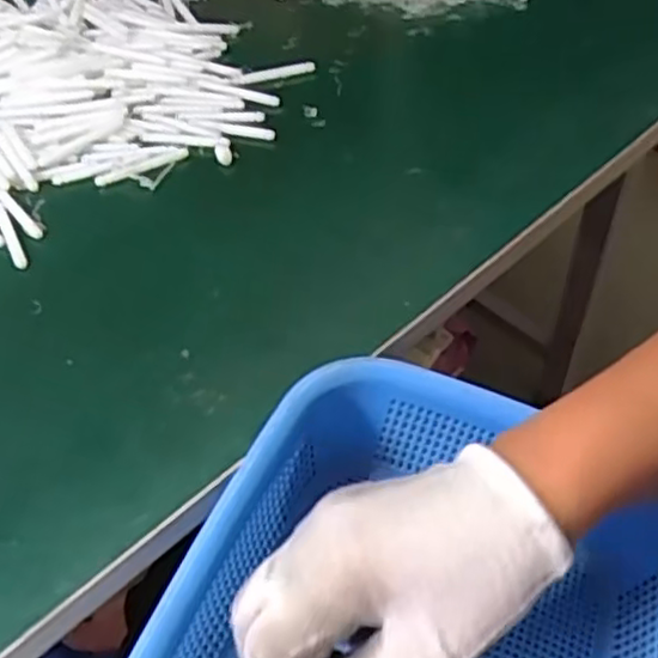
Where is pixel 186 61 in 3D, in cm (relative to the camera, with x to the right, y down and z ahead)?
(-9.8, -18.5, 56.0)

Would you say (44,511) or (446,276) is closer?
(44,511)

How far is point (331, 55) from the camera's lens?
56.6 cm

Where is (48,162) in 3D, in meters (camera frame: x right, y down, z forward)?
(-0.172, -0.103, 0.502)

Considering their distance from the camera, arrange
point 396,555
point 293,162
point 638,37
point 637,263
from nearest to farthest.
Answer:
point 396,555
point 293,162
point 638,37
point 637,263

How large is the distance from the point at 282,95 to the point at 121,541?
0.323 meters

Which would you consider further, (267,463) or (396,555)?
(267,463)

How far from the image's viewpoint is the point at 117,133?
1.684ft

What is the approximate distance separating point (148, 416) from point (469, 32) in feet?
1.248

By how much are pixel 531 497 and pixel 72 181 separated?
351 millimetres

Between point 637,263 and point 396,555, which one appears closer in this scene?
point 396,555

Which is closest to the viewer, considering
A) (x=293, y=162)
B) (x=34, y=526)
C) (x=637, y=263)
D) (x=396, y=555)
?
(x=396, y=555)

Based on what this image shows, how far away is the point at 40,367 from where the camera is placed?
1.347 ft

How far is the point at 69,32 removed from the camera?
586mm

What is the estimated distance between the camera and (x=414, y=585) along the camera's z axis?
0.262m

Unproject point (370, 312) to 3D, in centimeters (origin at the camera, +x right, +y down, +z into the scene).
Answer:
(2.2, -0.9, 42.2)

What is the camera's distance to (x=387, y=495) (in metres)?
0.287

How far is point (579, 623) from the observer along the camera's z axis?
1.275ft

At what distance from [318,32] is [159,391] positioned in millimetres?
318

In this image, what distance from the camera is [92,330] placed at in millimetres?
424

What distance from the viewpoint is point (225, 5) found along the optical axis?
2.030ft

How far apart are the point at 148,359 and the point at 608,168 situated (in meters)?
0.294

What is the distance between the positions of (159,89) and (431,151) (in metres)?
0.189
